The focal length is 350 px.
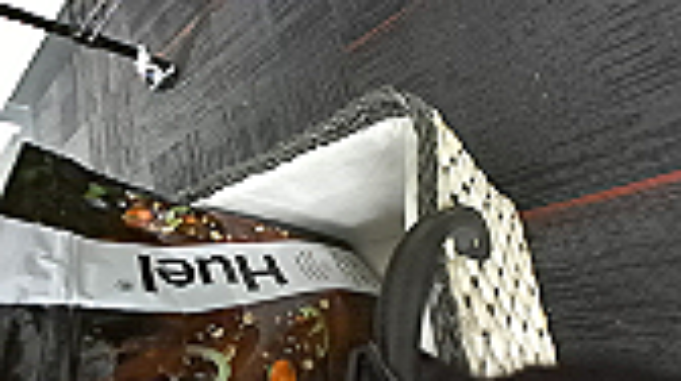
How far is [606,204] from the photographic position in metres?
0.308

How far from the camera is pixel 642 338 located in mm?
290

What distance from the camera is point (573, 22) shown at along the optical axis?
325 millimetres

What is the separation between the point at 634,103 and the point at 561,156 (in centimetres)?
6.7

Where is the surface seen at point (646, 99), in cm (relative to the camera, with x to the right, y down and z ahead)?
(26.4, -7.9, 29.3)

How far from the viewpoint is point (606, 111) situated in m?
0.310

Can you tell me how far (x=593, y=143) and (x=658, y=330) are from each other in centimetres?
16.1

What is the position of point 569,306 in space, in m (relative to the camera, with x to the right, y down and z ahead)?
(0.218, 0.102, 0.321)

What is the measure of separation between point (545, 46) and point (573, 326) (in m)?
0.263

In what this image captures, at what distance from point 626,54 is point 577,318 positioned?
0.235m

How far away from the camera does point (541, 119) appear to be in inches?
13.36

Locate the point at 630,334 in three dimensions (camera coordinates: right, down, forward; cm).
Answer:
(25.2, 11.8, 29.5)

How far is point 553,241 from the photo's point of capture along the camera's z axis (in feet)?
1.083

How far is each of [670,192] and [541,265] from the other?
114mm

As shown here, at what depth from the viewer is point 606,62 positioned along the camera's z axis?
12.20 inches

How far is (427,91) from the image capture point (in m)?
0.411

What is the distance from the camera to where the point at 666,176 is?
28.4cm

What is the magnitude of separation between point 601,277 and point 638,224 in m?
0.053
